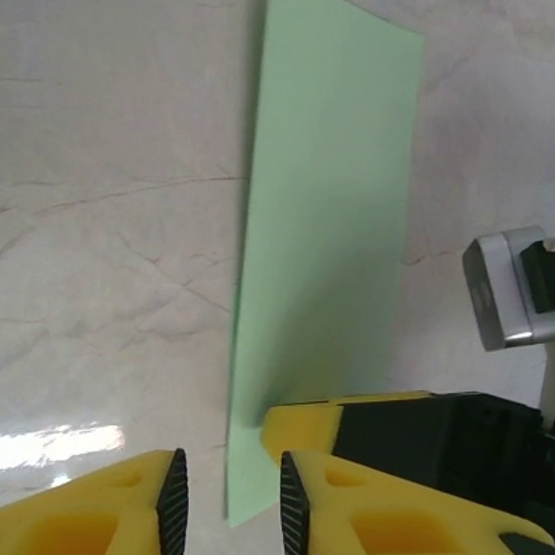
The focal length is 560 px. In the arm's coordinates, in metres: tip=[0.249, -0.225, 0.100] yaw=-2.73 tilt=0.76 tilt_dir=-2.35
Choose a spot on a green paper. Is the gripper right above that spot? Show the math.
Green paper: at (338, 88)
Spot straight below the gripper: (33, 353)
Offset right in the picture ~ 0.123 m
Offset up in the picture ~ 0.080 m
Picture right, in the arm's axes = (cos(yaw), sin(yaw)) = (cos(-2.73), sin(-2.73)) = (-0.916, -0.400)
Picture up, in the arm's axes = (-sin(yaw), cos(yaw)) = (0.400, -0.916)
Move = offset right * picture right + offset up * picture up = 0.123 * (-0.916, -0.400) + 0.080 * (0.400, -0.916) = (-0.081, -0.122) m
Target = tip + move = (0.249, -0.225) + (-0.081, -0.122) = (0.168, -0.347) m
Length of the move = sqrt((-0.081)**2 + (-0.122)**2) = 0.146 m
Lined up (within 0.02 m)? 0.146 >= 0.02, so no
